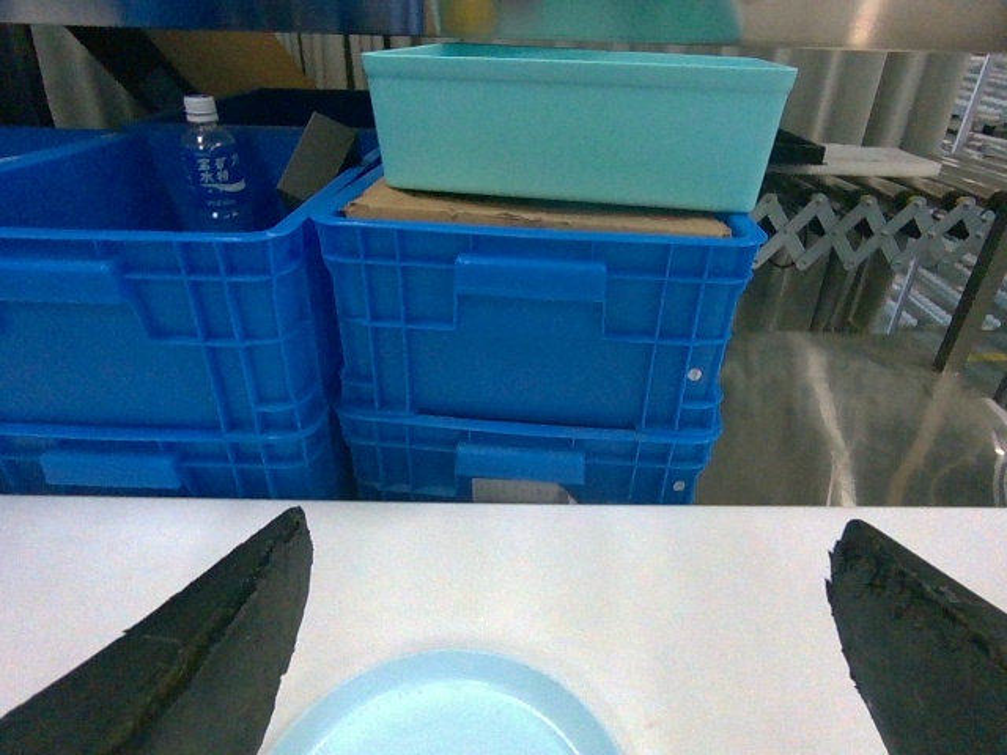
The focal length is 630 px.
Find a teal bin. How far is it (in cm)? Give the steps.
Position in the image: (575, 118)
Opposite edges: (375, 115), (775, 137)
Span in the image = √((775 - 375)² + (137 - 115)²) = 401 px
True span ≈ 30.3 cm
Distance = focal length × true span / span in the image = 630 × 30.3 / 401 = 47.6 cm
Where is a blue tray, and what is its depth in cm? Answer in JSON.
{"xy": [447, 714], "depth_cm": 34.4}
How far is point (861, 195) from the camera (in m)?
1.293
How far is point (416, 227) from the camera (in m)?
0.431
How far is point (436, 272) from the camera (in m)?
0.447
